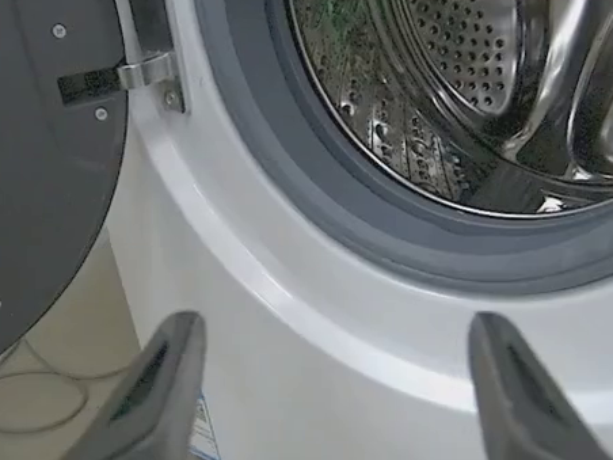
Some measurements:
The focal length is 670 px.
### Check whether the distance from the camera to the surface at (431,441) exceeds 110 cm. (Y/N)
N

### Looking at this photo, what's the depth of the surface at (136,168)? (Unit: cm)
The surface at (136,168) sits about 52.6 cm away.

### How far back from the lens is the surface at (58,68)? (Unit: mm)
Estimated at 429 mm.

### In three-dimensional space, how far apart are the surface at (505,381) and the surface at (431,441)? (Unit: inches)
The distance is about 15.3 in.

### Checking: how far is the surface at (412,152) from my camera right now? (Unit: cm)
Estimated at 72.6 cm.

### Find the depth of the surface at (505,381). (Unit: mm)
92 mm from the camera.

